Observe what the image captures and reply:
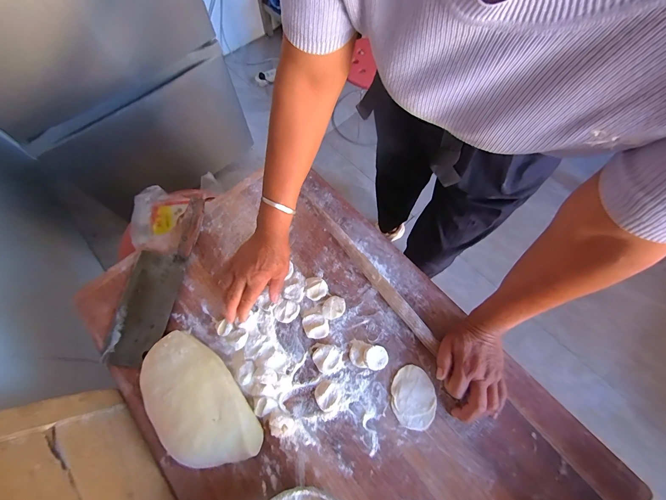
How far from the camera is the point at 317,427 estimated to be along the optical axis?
0.429 m

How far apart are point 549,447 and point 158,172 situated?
4.250 ft

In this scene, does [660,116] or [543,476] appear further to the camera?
[543,476]

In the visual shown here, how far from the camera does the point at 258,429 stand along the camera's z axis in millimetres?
419

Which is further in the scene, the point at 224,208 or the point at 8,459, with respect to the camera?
the point at 224,208

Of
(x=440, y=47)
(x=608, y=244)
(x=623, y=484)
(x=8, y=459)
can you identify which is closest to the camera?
(x=440, y=47)

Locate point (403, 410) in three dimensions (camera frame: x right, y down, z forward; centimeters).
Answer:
(10.2, 23.2, 43.0)

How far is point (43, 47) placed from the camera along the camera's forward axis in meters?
0.688

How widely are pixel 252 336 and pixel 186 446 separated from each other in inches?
6.25

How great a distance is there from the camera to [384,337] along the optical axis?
47.6 centimetres

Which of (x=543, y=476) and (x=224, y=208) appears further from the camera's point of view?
(x=224, y=208)

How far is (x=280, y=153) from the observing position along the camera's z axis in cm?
40.5

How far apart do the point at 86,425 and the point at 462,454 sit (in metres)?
0.504

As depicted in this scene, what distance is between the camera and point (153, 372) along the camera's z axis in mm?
417

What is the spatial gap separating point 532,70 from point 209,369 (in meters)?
0.489

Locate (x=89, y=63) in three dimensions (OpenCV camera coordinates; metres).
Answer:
(-0.636, -0.489, 0.775)

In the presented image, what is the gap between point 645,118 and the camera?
0.192 meters

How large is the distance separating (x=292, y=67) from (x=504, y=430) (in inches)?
22.23

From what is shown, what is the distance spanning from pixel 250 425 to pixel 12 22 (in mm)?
932

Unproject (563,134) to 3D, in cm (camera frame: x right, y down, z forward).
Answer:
(18.5, -9.2, 23.7)

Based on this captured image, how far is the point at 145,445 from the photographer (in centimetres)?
43.3

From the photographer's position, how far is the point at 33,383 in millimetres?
648

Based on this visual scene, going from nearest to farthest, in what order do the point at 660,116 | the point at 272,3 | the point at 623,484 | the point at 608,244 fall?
1. the point at 660,116
2. the point at 608,244
3. the point at 623,484
4. the point at 272,3
